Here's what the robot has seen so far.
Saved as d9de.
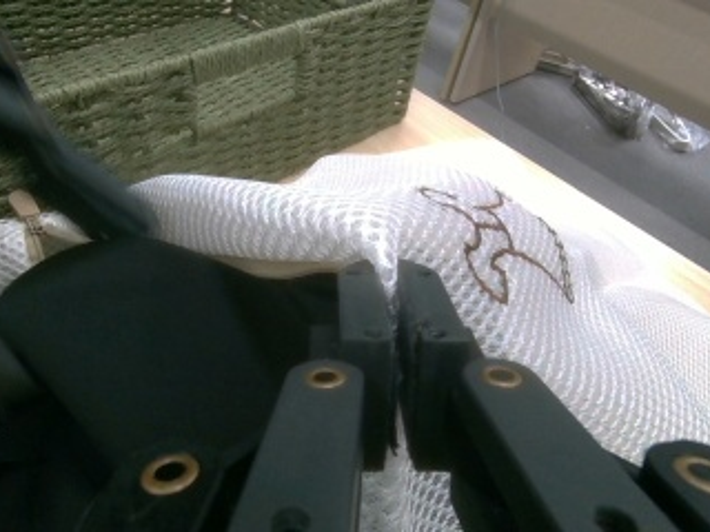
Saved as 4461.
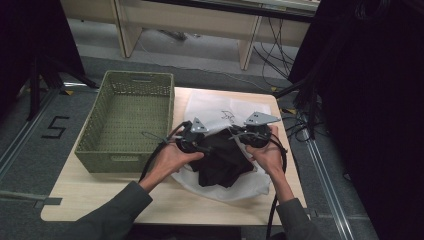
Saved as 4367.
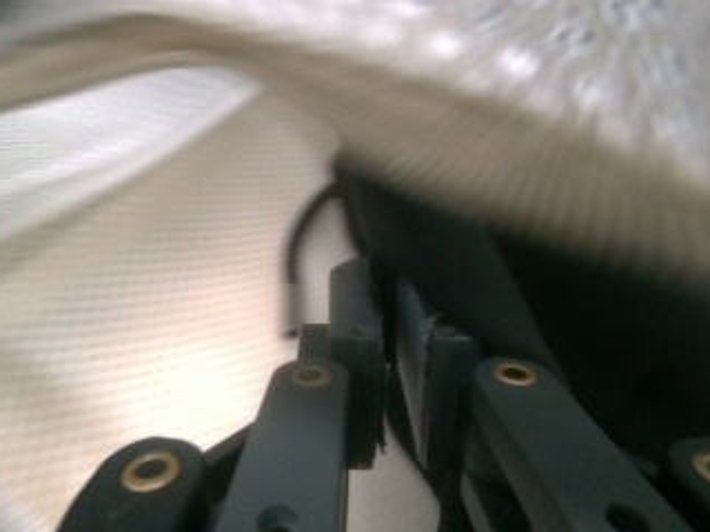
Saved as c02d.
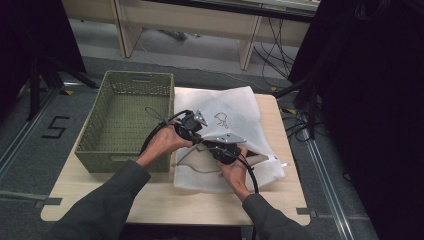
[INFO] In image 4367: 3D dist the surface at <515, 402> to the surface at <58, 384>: 14.0 cm.
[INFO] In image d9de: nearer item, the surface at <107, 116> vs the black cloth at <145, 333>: The black cloth at <145, 333>.
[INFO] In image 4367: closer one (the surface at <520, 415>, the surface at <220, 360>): The surface at <520, 415>.
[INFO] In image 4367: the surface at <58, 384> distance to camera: 14.5 cm.
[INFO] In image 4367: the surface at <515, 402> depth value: 6.3 cm.
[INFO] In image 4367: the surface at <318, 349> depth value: 8.6 cm.
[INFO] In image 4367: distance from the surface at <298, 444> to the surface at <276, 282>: 12.0 cm.
